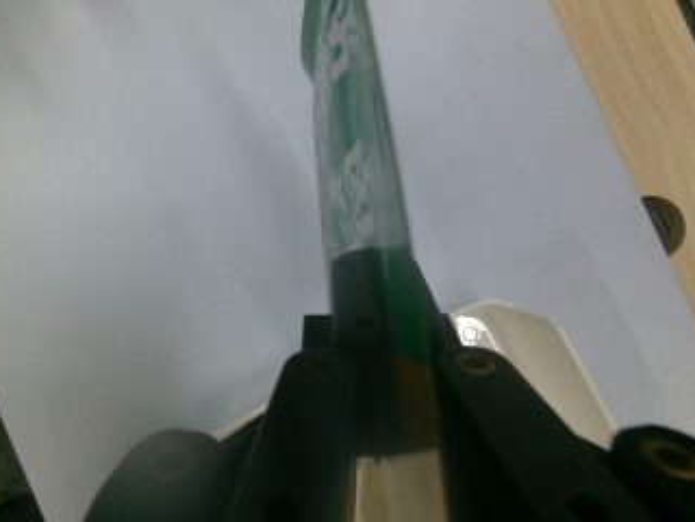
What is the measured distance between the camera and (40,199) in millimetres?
349

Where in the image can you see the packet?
[361, 164]

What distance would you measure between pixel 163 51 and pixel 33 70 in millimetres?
103

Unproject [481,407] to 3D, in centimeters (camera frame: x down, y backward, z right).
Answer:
(1.9, -6.3, 1.8)

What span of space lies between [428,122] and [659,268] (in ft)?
0.633

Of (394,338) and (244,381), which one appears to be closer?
(394,338)

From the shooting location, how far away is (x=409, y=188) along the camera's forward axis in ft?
1.125

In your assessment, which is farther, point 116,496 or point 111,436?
point 111,436

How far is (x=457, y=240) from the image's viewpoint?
34.3cm

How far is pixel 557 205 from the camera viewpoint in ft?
1.119

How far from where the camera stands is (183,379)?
348 mm

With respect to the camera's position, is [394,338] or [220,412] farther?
[220,412]

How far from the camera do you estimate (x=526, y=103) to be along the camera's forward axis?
34.0 cm

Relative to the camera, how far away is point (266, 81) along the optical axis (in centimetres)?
34.3

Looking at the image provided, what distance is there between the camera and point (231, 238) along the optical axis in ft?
1.133

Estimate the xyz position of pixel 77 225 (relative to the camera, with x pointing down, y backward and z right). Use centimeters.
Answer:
(-2.7, -34.8, -20.5)

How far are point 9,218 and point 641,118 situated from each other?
483mm

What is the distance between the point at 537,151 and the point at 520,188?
29 millimetres
